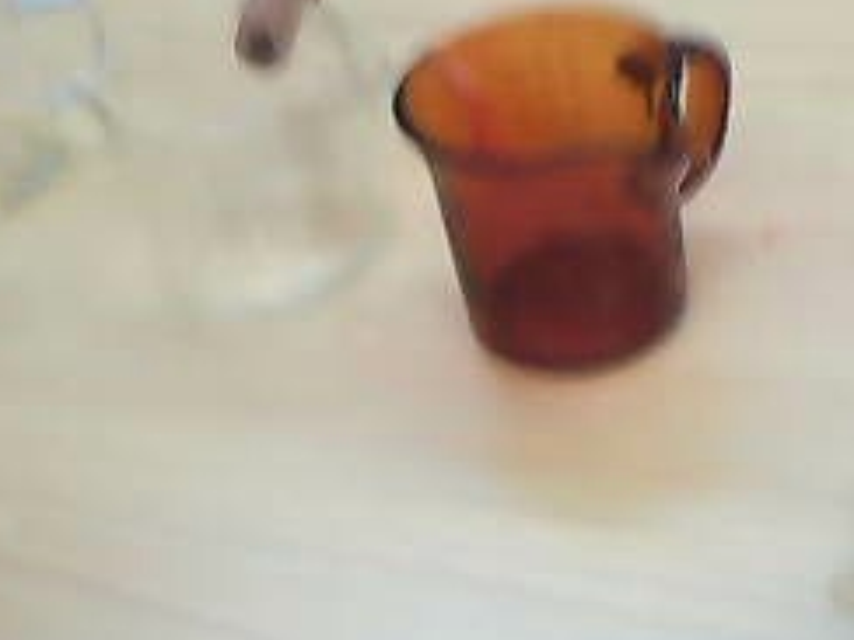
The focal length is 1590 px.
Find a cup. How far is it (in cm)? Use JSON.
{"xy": [488, 106], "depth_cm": 33.7}
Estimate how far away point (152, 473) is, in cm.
33.9
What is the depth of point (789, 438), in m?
0.314
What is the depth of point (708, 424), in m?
0.322
